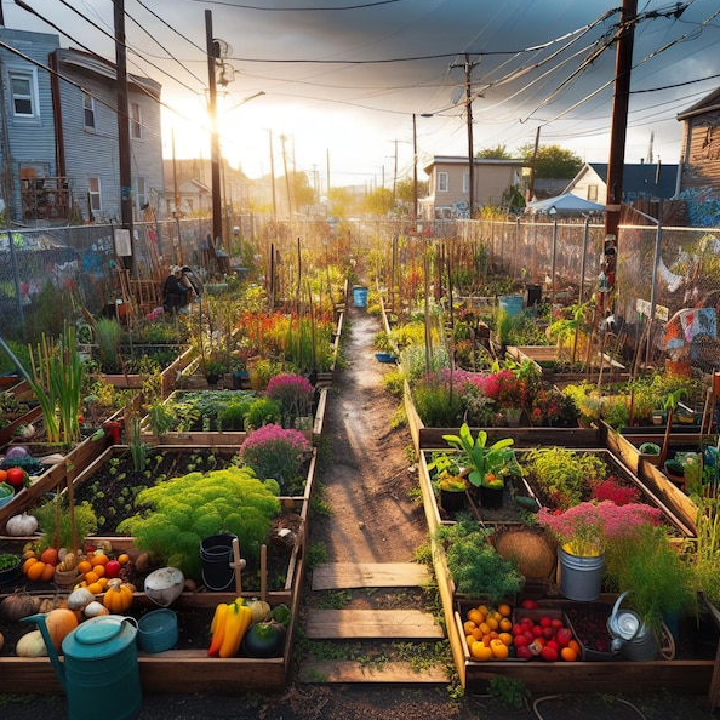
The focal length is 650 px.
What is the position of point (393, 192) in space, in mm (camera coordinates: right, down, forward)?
(3467, -17493, 67788)

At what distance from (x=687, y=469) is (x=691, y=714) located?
2118mm

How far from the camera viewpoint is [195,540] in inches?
172

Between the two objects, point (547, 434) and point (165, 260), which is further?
point (165, 260)

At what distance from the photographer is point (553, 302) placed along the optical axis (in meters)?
12.7

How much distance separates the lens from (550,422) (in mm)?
7374

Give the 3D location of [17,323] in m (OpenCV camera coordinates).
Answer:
(-5.26, -0.57, 9.93)

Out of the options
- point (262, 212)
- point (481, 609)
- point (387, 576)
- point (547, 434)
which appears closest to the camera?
point (481, 609)

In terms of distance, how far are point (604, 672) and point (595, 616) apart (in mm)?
470

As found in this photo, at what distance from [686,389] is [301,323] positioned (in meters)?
5.25

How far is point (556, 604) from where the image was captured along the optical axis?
14.1ft

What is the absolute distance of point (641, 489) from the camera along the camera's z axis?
231 inches

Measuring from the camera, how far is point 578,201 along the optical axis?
77.9 feet

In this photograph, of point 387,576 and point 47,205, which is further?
point 47,205

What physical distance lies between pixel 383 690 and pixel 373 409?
216 inches

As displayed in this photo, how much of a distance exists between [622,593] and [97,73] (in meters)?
23.9

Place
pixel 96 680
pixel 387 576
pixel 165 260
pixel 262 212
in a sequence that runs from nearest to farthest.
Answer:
pixel 96 680 < pixel 387 576 < pixel 165 260 < pixel 262 212

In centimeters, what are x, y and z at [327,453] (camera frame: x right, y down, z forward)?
(-38, 110, 763)

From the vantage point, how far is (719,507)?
14.1 ft

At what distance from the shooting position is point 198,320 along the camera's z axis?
435 inches

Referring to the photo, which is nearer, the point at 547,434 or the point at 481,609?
the point at 481,609

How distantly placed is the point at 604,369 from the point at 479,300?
18.8ft

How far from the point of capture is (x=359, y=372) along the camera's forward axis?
11.1m
